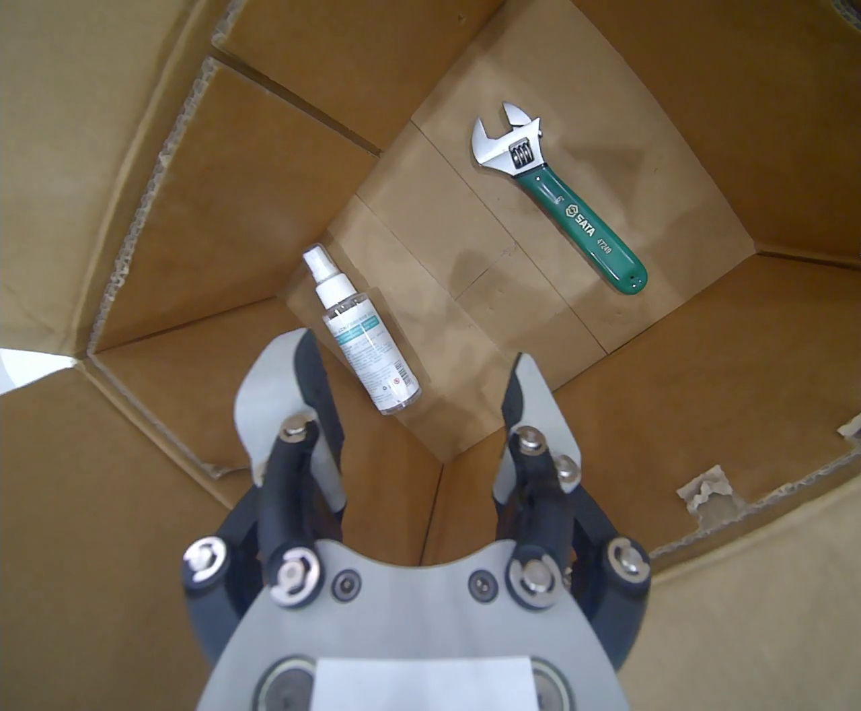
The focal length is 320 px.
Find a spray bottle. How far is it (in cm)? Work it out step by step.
Position in the image: (359, 336)
Opposite edges: (310, 249), (405, 407)
Size in the image = √((405 − 310)² + (407 − 249)²) = 184 px
Actual size ≈ 14.0 cm
Distance = focal length × actual size / size in the image = 320 × 14.0 / 184 = 24.3 cm
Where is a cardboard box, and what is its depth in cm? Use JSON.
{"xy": [135, 167], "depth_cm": 10.4}
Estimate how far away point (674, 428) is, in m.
0.146
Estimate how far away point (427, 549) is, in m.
0.225
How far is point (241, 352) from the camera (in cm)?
21.9
